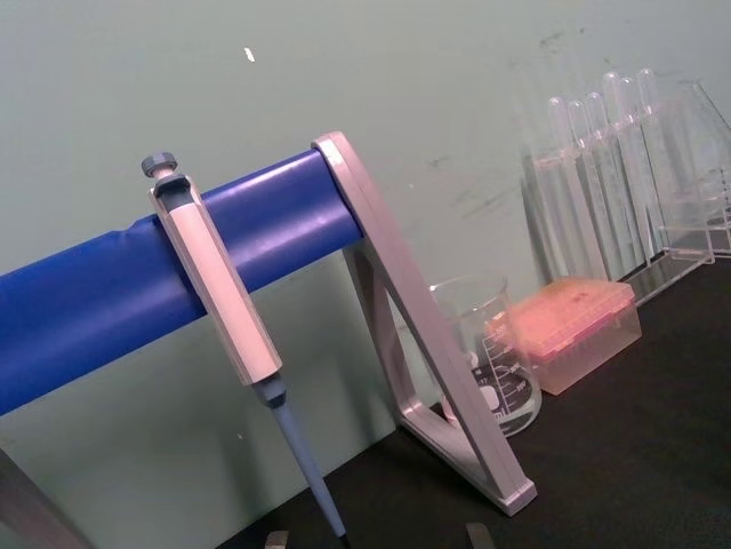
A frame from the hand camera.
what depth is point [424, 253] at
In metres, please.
0.499 m.
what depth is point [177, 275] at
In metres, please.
0.243 m.
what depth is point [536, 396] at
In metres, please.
0.416 m.
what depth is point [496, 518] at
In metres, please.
0.335 m.
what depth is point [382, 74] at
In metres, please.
0.466 m.
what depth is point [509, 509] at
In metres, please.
0.327 m.
